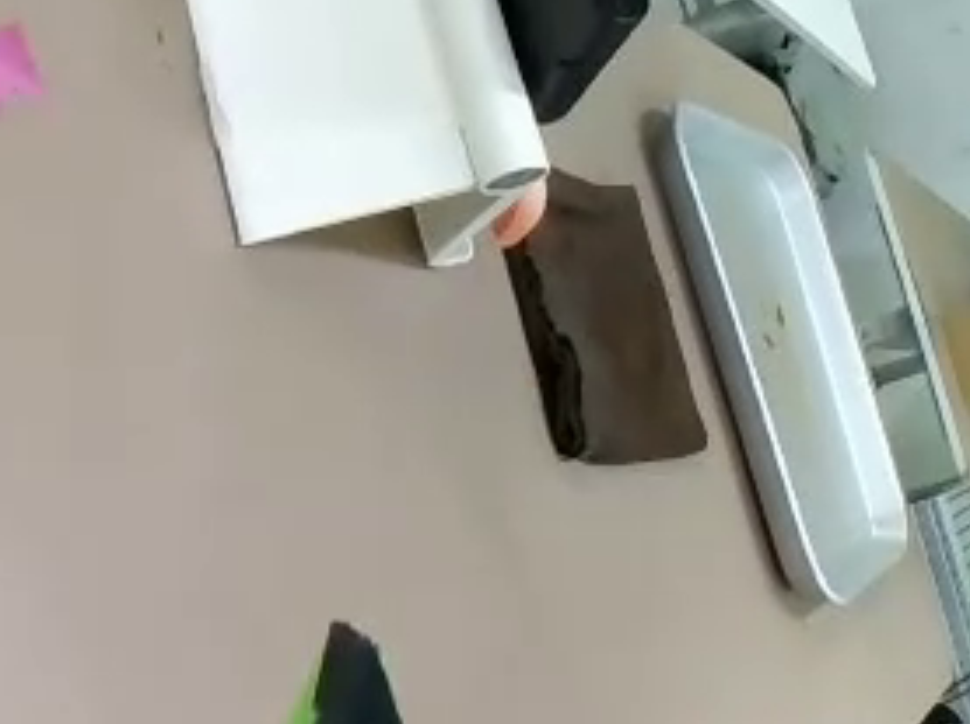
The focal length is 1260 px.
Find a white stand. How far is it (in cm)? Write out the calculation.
Pixel: (362, 82)
Edge pixels: (221, 157), (511, 65)
Size in pixels = sqrt((511 - 221)^2 + (157 - 65)^2) = 304 px
Physical size ≈ 10.8 cm
Distance from the camera = focal length * physical size / size in pixels = 1260 * 10.8 / 304 = 44.8 cm
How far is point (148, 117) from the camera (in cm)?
39.8
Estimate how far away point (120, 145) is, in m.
0.382
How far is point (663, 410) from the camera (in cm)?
69.0
